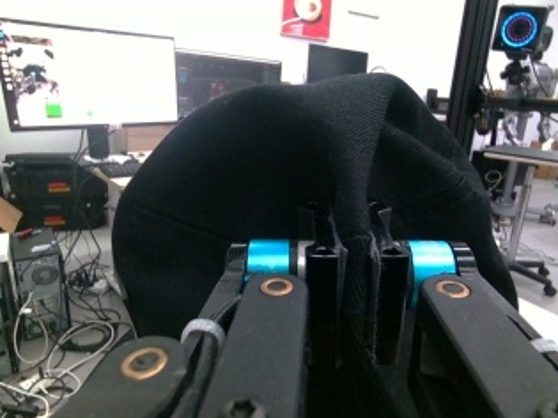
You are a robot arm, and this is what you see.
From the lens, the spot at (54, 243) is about 1.59 meters away.
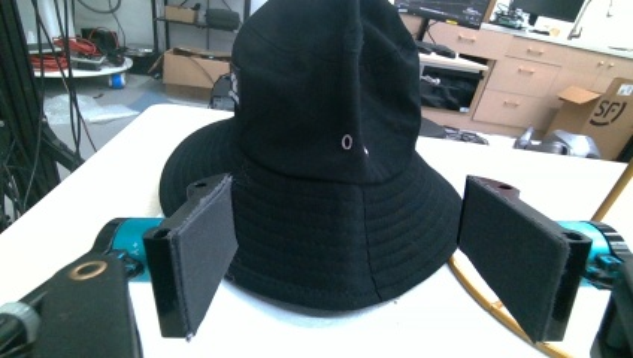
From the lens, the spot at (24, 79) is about 0.86 meters away.
